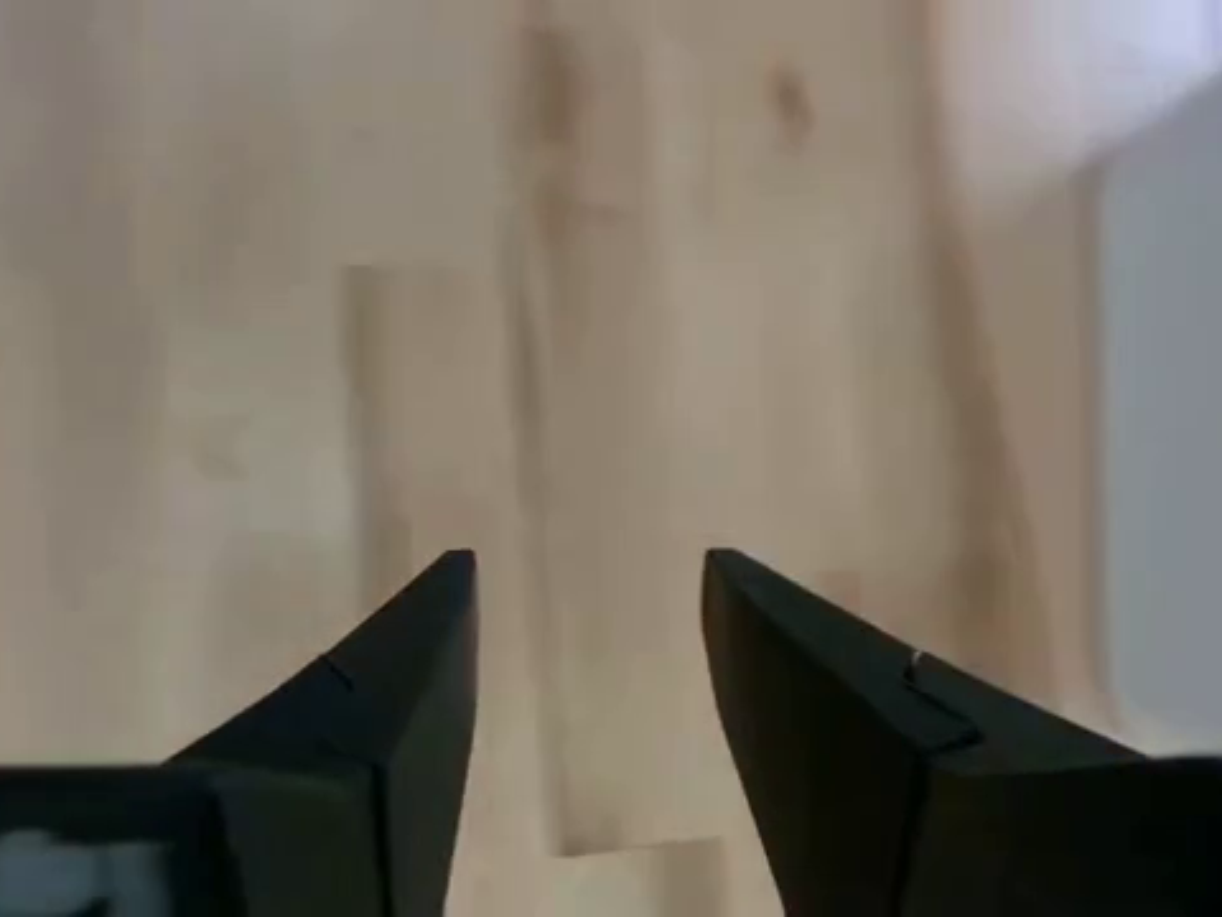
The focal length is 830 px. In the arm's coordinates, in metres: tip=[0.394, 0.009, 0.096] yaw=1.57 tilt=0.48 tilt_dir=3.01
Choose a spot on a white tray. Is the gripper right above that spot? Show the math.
White tray: pixel (1195, 383)
Spot straight below the gripper: (538, 577)
Offset right in the image ≈ 0.161 m
Offset up in the image ≈ 0.048 m
Image right, in the arm's axes = (cos(yaw), sin(yaw)) = (cos(1.57), sin(1.57)) = (0.001, 1.000)
Image up, in the arm's axes = (-sin(yaw), cos(yaw)) = (-1.000, 0.001)
Move = offset right × image right + offset up × image up = 0.161 × (0.001, 1.000) + 0.048 × (-1.000, 0.001) = (-0.048, 0.161) m
New position = tip + move = (0.394, 0.009) + (-0.048, 0.161) = (0.346, 0.170) m
Distance to move = √((-0.048)² + 0.161²) = 0.168 m
Lined up (within 0.02 m)? 0.168 ≥ 0.02, so no
